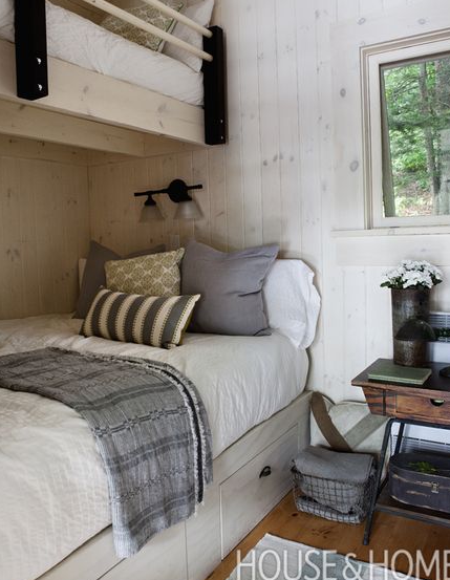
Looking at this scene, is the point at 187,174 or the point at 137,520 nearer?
the point at 137,520

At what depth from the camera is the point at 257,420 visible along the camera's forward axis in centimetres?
197

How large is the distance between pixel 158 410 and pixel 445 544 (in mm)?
1247

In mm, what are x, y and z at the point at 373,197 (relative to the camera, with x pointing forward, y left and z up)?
(2317, -681, 423)

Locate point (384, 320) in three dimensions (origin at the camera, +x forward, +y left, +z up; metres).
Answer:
(2.30, -0.72, -0.14)

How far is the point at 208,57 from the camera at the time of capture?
2.40 m

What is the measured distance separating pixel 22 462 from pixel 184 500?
551 mm

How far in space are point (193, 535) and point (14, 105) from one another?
1.99 meters

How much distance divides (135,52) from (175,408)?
1417 millimetres

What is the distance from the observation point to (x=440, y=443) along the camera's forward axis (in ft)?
7.17

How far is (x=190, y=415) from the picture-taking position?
5.06ft

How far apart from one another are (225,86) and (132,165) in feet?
2.53

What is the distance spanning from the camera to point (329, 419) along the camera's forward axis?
2.36m

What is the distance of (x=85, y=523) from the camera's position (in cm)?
119

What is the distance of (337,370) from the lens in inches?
96.0

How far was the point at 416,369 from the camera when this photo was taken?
1.92 meters

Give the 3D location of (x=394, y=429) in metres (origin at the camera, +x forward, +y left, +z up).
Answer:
(2.27, -0.76, -0.62)

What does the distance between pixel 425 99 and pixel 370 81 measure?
10.1 inches

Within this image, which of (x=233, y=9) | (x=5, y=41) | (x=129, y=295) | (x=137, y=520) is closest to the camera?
(x=137, y=520)

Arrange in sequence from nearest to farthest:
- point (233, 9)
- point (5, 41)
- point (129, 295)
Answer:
point (5, 41) → point (129, 295) → point (233, 9)

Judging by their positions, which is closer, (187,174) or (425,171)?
(425,171)

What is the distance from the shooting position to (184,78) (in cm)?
231

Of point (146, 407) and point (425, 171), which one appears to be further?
point (425, 171)
